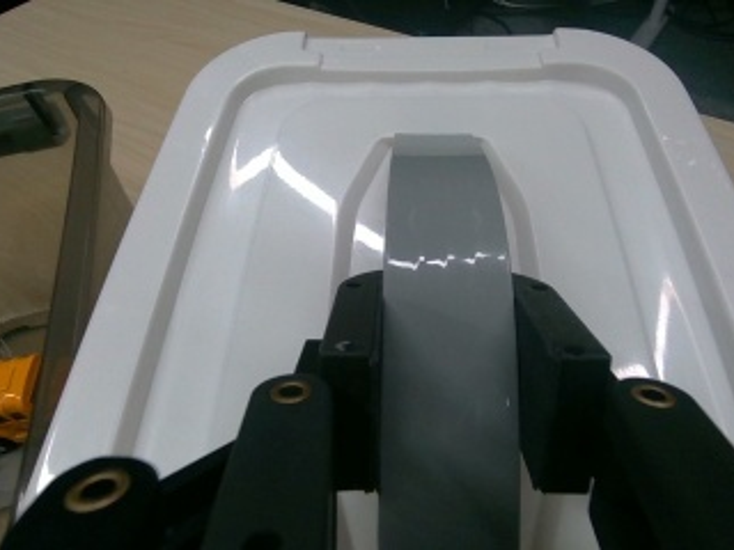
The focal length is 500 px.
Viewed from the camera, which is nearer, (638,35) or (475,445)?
(475,445)

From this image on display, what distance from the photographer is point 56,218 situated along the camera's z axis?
0.290m

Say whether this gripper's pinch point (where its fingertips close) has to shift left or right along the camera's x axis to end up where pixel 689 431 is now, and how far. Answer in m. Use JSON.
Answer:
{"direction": "right", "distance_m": 0.025}

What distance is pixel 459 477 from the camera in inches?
3.09

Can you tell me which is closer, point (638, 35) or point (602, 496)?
point (602, 496)

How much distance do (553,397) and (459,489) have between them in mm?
22

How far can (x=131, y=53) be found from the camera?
1.640 ft

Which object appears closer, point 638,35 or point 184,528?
point 184,528

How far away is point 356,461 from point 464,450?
0.018 meters

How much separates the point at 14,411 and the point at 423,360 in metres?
0.239

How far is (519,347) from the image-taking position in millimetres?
83

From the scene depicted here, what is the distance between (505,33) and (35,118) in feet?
6.016

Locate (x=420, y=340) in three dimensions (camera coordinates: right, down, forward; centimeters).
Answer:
(0.9, 1.1, 8.5)

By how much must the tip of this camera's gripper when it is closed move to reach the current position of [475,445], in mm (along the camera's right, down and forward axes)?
(3, 21, -32)

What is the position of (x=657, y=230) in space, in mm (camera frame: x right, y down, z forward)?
(86, -13, 142)

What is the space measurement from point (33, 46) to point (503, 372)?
62.3 centimetres

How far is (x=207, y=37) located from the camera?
19.95 inches

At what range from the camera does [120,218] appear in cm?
24.0

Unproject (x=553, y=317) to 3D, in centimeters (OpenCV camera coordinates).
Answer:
(3.0, 0.7, 7.9)

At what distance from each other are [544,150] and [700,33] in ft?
6.675

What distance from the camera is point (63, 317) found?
0.151 meters

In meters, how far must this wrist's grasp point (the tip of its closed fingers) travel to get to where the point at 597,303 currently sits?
0.050

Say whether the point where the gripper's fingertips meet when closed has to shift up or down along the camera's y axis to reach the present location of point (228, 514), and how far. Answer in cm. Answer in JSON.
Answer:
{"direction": "down", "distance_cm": 1.7}

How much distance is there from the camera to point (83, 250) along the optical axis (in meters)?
0.166

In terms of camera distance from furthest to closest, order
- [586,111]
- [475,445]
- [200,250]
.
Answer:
[586,111] > [200,250] > [475,445]

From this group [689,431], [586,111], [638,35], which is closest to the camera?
[689,431]

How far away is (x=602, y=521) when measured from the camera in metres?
0.068
